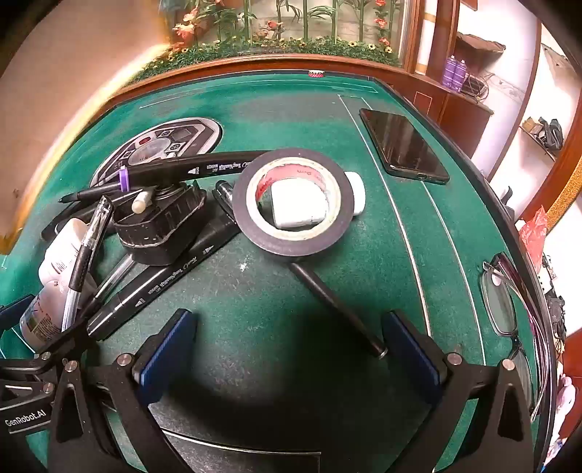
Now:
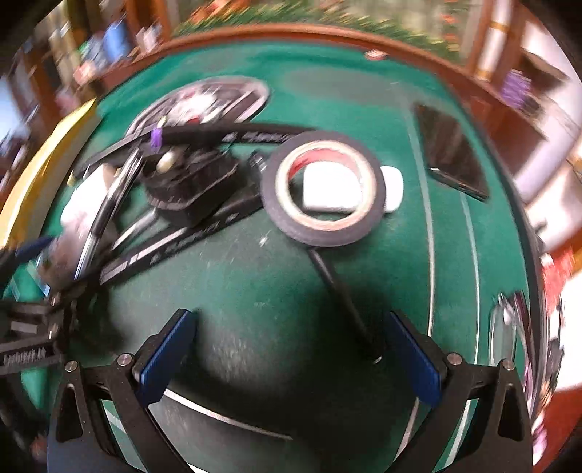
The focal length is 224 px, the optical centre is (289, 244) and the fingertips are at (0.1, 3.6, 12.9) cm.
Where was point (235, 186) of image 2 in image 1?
[205, 219]
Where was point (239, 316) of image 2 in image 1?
[235, 345]
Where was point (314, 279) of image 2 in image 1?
[300, 292]
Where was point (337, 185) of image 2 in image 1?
[304, 197]
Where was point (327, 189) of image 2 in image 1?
[295, 203]
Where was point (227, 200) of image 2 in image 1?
[200, 234]
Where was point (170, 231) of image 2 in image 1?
[149, 273]
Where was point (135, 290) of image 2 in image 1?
[124, 338]
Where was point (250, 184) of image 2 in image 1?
[219, 214]
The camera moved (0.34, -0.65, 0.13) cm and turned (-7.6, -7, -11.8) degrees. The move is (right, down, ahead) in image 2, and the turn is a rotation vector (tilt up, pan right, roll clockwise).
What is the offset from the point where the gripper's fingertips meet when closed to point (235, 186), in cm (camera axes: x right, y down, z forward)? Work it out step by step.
Same point in image 1: (205, 219)
Lens distortion: small
Without the rotation = (205, 219) rotated by (7.6, 7, 11.8) degrees = (243, 176)
Shift in y = 176 − 186 = -10 px
Pixels from centre = 176 − 244 = -68 px
Depth = (focal length × move down − pixels from centre × move ahead) / shift = (224 × (-0.65) − (-68) × 0.13) / (-10) = (-145.6 − (-8.84)) / (-10) = -136.76 / (-10) = 13.7 cm
Right of the camera ≈ -3.5 cm
Down from the camera ≈ -3.8 cm
From the fingertips = (right, down, depth) − fingertips = (-3.5, -3.8, 13.7) − (0.1, 3.6, 12.9) = (-3.6, -7.4, 0.8) cm
Between the fingers? no
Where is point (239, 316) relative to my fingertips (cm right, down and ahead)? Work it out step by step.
Same point in image 1: (235, 345)
Lens distortion: too large to triangulate
Depth ≈ 11.2 cm
Right of the camera ≈ -2.7 cm
Down from the camera ≈ 3.8 cm
From the fingertips = (right, down, depth) − fingertips = (-2.7, 3.8, 11.2) − (0.1, 3.6, 12.9) = (-2.8, 0.2, -1.7) cm
Between the fingers? maybe
